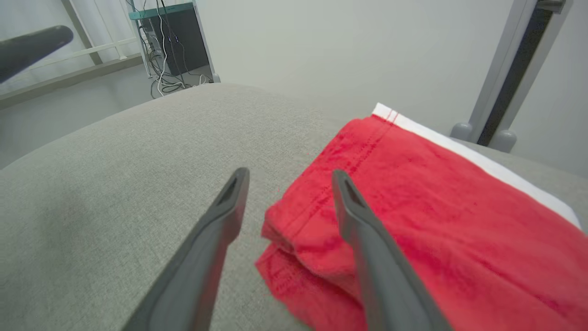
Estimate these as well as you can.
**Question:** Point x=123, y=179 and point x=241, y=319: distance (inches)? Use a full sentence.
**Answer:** Point x=241, y=319 lies at a distance from point x=123, y=179 of about 8.5 inches.

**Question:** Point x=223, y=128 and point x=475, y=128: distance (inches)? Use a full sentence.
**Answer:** Point x=475, y=128 lies at a distance from point x=223, y=128 of about 22.9 inches.

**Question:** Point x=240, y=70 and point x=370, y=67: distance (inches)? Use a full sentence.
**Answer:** Point x=370, y=67 lies at a distance from point x=240, y=70 of about 22.9 inches.

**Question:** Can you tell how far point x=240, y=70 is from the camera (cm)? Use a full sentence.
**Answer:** The z-distance from the camera to point x=240, y=70 is 94.3 centimetres.

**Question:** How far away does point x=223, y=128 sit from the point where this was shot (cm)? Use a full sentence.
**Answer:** The camera is separated from point x=223, y=128 by 32.2 centimetres.

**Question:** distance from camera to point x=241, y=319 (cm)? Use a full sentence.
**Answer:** The range from the camera to point x=241, y=319 is 12.3 centimetres.

